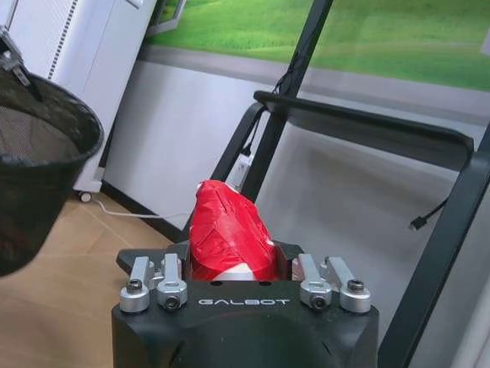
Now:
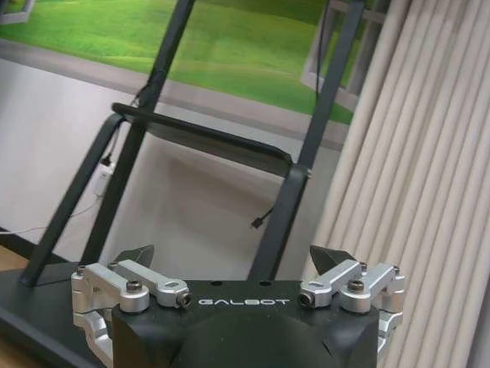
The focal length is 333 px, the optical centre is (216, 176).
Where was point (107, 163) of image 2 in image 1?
[247, 154]
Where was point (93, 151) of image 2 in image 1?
[234, 141]
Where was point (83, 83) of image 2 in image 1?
[224, 78]
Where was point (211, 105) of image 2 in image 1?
[359, 90]
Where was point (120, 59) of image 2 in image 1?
[259, 51]
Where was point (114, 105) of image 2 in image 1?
[256, 93]
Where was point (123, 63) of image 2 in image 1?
[263, 55]
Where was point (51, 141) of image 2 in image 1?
[195, 135]
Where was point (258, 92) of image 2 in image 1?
[420, 71]
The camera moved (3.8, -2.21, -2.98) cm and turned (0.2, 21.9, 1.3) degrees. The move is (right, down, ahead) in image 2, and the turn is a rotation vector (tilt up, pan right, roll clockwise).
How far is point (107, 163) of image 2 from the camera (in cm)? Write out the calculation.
Same point in image 1: (247, 154)
Lens distortion: small
Without the rotation = (247, 154) rotated by (-0.2, -21.9, -1.3) degrees = (116, 155)
Parallax in x = 116 - 107 = 9 px, too small to triangulate
Depth: about 97.1 cm
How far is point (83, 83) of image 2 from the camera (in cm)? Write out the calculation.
Same point in image 1: (224, 78)
Lens distortion: small
Without the rotation = (224, 78) rotated by (-0.2, -21.9, -1.3) degrees = (89, 74)
Parallax in y = 74 - 83 = -9 px, too small to triangulate
Depth: about 126.8 cm
